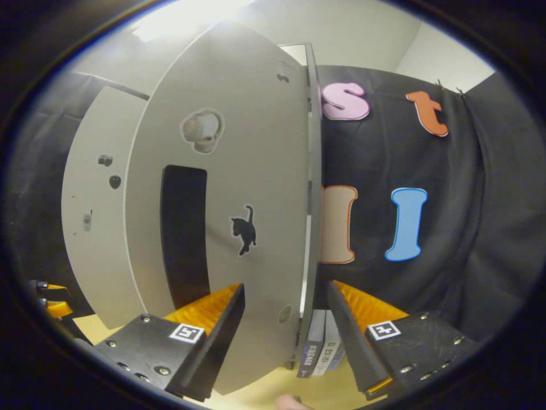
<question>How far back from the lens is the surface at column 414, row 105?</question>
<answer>46.7 cm.</answer>
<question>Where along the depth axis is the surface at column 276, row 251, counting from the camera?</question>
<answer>22.6 cm.</answer>
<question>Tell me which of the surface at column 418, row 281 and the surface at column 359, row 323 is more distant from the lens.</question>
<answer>The surface at column 418, row 281.</answer>
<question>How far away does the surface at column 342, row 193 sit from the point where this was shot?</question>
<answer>59.1 cm.</answer>
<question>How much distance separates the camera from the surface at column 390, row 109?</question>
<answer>51.0 cm.</answer>
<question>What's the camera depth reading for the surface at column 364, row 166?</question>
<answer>56.2 cm.</answer>
